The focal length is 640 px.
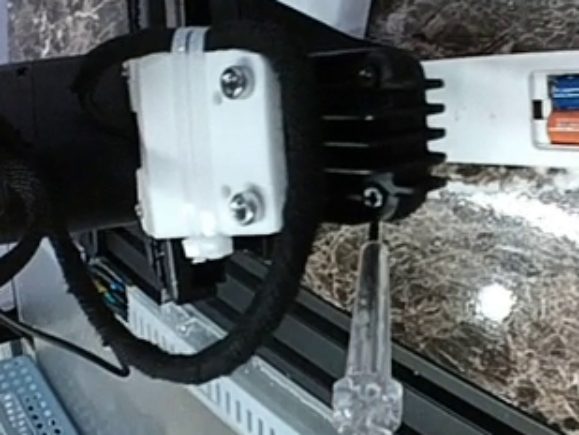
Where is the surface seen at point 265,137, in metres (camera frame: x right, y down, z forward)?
(-0.005, -0.015, 0.124)

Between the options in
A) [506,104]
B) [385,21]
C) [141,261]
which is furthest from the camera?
[141,261]

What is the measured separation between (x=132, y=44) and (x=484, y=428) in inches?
7.91

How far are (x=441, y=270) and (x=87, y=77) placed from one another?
155 millimetres

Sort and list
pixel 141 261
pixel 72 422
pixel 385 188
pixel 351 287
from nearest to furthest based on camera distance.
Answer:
pixel 385 188 < pixel 351 287 < pixel 141 261 < pixel 72 422

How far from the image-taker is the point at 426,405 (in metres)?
0.268

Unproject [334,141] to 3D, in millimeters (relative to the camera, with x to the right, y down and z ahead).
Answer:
(8, -14, 120)

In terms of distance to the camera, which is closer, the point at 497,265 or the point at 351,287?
the point at 497,265

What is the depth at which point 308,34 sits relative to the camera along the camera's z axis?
0.642 ft

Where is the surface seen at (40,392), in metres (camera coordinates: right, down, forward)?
(-0.299, 0.206, 0.708)

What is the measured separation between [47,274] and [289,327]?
399 millimetres

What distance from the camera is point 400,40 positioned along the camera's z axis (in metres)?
0.241

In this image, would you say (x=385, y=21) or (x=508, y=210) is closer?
(x=508, y=210)

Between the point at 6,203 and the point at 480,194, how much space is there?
6.32 inches

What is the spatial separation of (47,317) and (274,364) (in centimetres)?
41.0

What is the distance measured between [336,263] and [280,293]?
191 mm

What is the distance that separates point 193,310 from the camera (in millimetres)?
407

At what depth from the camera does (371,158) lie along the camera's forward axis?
0.122m

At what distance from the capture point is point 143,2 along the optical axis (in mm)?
173

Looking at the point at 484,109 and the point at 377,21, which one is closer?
the point at 484,109

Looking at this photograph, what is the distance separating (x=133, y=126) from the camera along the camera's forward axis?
17.5 cm

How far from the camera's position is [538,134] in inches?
7.23

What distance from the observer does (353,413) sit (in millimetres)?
96
